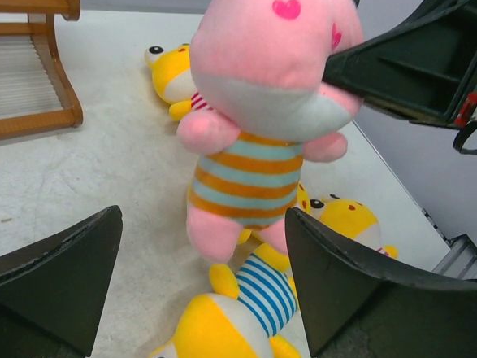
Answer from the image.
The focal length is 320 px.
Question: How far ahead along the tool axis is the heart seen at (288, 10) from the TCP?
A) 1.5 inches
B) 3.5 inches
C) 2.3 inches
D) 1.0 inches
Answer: B

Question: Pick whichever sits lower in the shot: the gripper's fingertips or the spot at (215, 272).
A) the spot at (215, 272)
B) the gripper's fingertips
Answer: A

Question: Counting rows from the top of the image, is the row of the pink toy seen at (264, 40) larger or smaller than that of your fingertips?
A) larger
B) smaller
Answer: B

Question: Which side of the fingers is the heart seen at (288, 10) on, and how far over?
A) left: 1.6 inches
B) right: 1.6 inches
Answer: B

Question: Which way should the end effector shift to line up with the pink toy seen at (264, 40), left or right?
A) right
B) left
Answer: A

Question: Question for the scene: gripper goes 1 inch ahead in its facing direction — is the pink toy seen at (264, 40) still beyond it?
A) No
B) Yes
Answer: B

